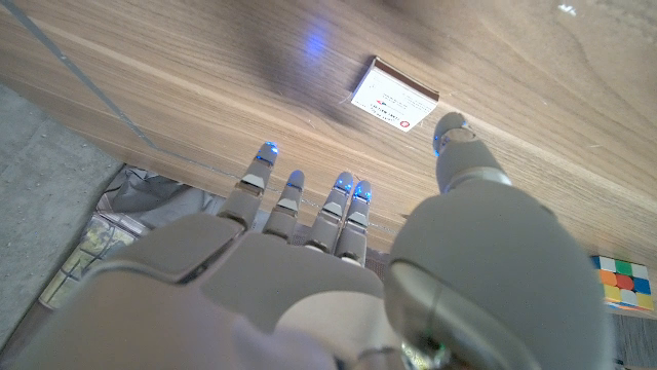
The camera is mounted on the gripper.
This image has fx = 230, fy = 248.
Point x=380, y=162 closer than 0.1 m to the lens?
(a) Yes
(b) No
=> (b)
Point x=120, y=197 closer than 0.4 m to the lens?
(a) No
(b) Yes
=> (a)
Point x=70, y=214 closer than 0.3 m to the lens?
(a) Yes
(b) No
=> (b)
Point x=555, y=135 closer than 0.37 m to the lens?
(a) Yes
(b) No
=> (a)
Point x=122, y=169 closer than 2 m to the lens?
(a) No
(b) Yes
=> (b)
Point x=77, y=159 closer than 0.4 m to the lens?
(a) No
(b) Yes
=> (a)
